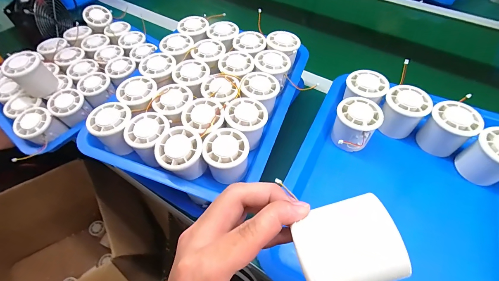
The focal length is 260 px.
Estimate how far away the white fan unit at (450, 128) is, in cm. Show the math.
Edges: (420, 147), (473, 108)
Actual size ~ 8.9 cm
Apparent size = sqrt((473 - 420)**2 + (147 - 108)**2) = 66 px
Depth = focal length * actual size / apparent size = 260 * 8.9 / 66 = 35.1 cm
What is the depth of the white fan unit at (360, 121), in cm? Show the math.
Edges: (357, 96), (357, 151)
Actual size ~ 7.5 cm
Apparent size = 151 - 96 = 55 px
Depth = focal length * actual size / apparent size = 260 * 7.5 / 55 = 35.5 cm
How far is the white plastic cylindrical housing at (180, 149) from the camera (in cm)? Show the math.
Edges: (181, 125), (181, 178)
Actual size ~ 6.6 cm
Apparent size = 178 - 125 = 53 px
Depth = focal length * actual size / apparent size = 260 * 6.6 / 53 = 32.4 cm
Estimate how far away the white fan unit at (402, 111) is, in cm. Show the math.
Edges: (382, 108), (432, 108)
Actual size ~ 7.2 cm
Apparent size = 432 - 382 = 50 px
Depth = focal length * actual size / apparent size = 260 * 7.2 / 50 = 37.4 cm
